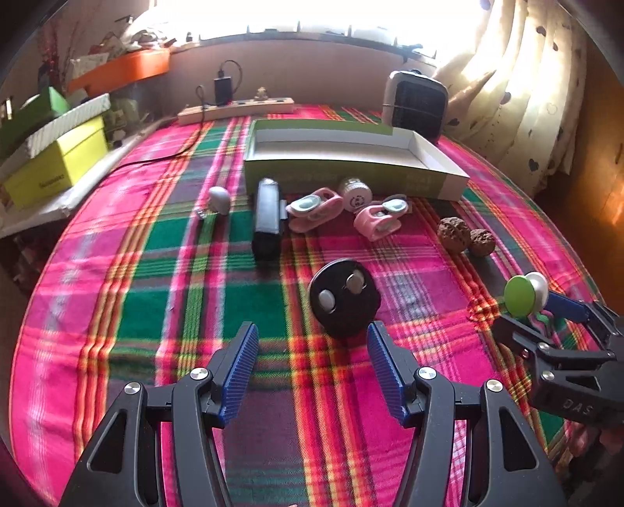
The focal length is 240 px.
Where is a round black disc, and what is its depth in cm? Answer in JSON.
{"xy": [344, 297], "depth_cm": 11.8}
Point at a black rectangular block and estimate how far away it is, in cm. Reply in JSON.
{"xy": [266, 218], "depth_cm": 15.0}
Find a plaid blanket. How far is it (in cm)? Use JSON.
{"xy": [116, 312], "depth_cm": 12.1}
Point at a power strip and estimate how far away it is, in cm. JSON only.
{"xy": [234, 109], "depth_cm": 40.8}
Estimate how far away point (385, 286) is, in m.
0.153
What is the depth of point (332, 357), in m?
0.119
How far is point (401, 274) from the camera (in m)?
0.161
